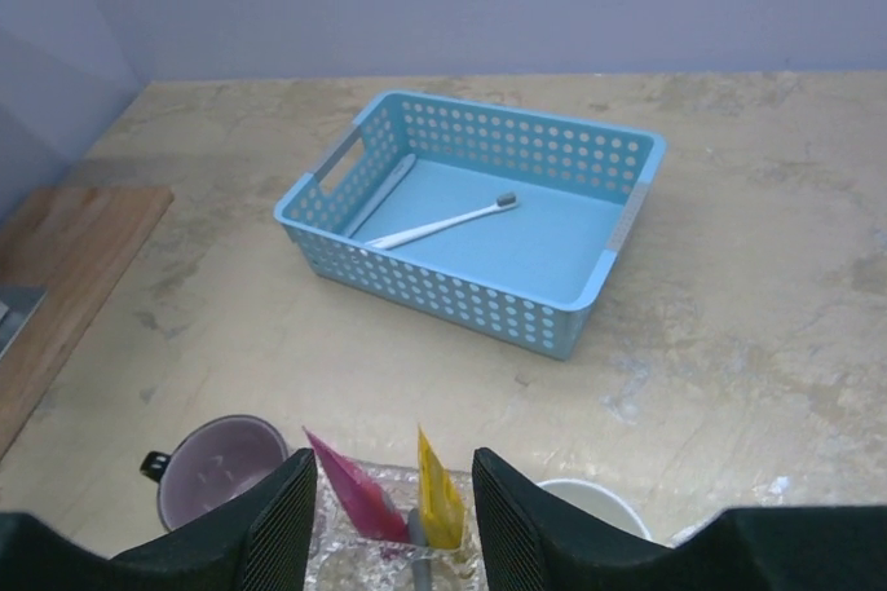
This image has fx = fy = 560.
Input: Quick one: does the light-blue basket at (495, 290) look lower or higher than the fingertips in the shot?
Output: higher
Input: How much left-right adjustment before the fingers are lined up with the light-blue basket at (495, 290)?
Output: right by 74mm
